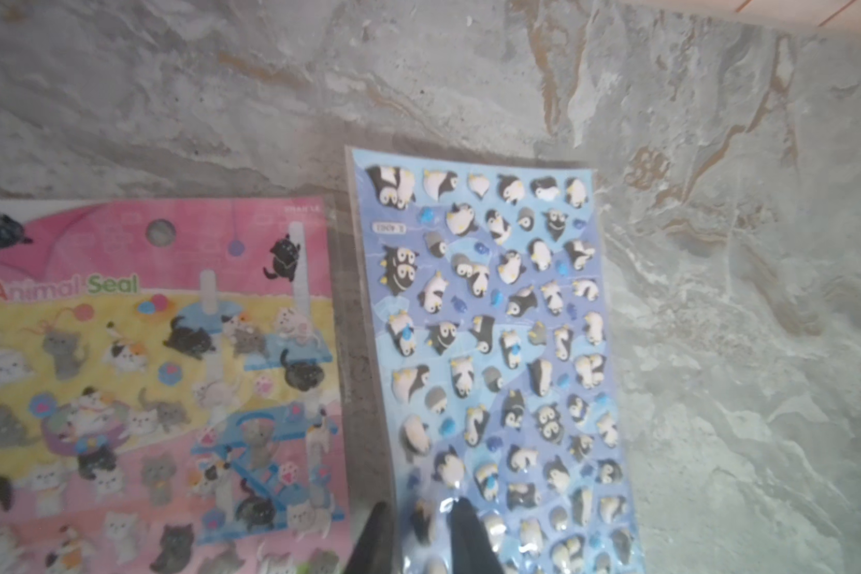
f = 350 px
Would lining up on the blue penguin sheet at pixel (498,350) mean heading right? Return JSON.
Answer:
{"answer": true}
From the fingertips, how far forward (along the gripper axis) is the blue penguin sheet at pixel (498,350), in cm? Roughly is fine. Return JSON.
Answer:
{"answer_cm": 4}
Depth estimate for the pink cat sheet at pixel (148,403), please. Give it in cm. Roughly is fine. Return JSON.
Answer:
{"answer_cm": 10}
How far should the hand move laterally to line up with the pink cat sheet at pixel (148,403), in cm? Roughly is fine. Return JSON. Positive means left.
Answer:
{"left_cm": 8}
On the wrist camera, does the arm need to shift up or down to be pointed dead at the blue penguin sheet at pixel (498,350)? Return JSON.
Answer:
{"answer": "up"}
